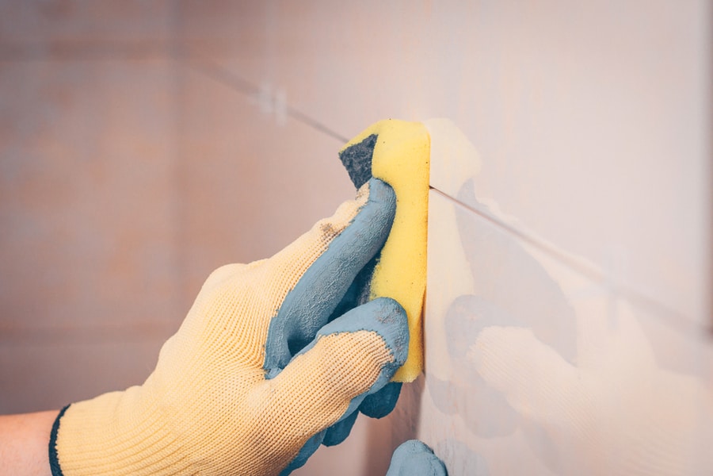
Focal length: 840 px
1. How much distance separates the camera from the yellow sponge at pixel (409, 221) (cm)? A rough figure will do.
I'd estimate 34 centimeters.
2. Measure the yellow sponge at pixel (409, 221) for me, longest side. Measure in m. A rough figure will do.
0.10 meters or so.
